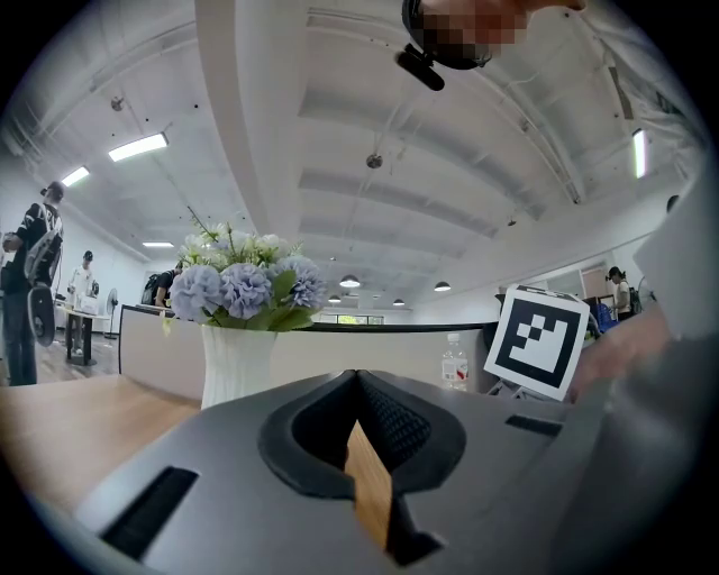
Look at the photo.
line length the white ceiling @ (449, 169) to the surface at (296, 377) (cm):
348
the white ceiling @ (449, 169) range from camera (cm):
234
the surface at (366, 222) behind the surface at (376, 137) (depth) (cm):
190
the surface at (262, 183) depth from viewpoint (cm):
130
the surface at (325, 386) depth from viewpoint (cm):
8
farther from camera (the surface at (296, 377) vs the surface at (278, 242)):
surface at (296, 377)
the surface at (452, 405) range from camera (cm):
6
